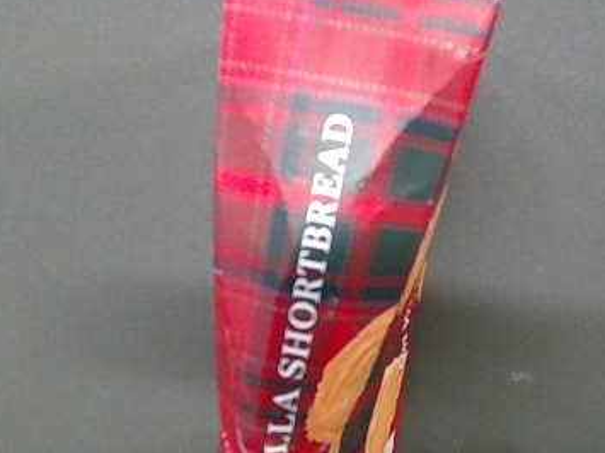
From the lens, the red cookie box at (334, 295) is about 0.10 metres away.
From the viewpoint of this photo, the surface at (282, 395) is 0.11 metres away.
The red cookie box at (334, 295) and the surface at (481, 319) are 0.12 metres apart.
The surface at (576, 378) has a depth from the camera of 0.21 metres.
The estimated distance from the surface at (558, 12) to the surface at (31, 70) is 0.16 metres.
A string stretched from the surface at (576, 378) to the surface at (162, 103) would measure 0.16 metres.
